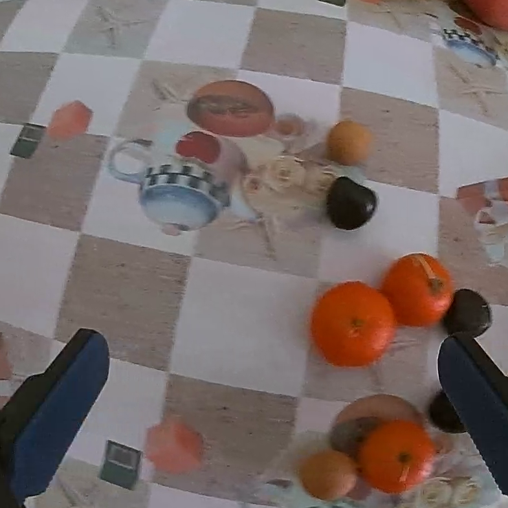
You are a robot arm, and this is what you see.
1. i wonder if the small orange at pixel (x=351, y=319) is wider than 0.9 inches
yes
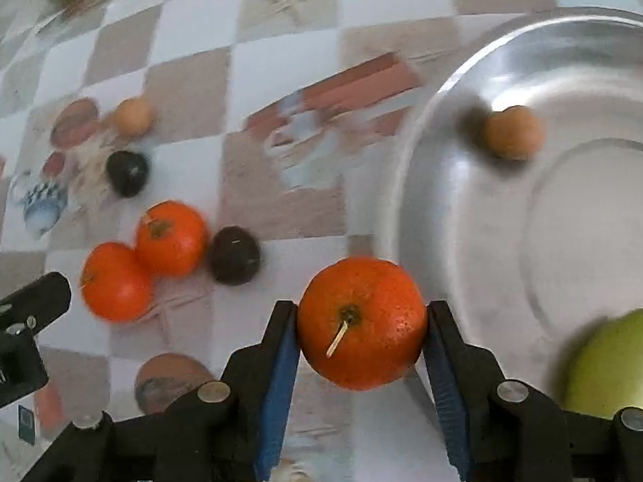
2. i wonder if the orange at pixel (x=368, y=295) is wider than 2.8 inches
no
